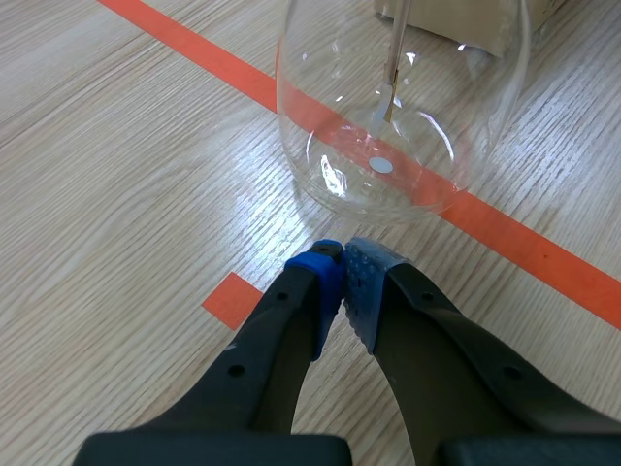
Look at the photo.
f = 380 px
Please give distance of the flask near <320, 108> from the spot at <450, 149>.
[A] 0.02 metres [B] 0.05 metres [C] 0.07 metres [D] 0.04 metres
C

The spot at <41, 339> from the spot at <164, 116>, distance?
[A] 0.25 metres [B] 0.13 metres
B

Quick one: the spot at <41, 339> nearer the lens than the spot at <164, 116>?
[A] No [B] Yes
B

What distance separates the spot at <571, 350> from the spot at <50, 230>?
[A] 0.12 metres [B] 0.47 metres [C] 0.24 metres [D] 0.06 metres
C

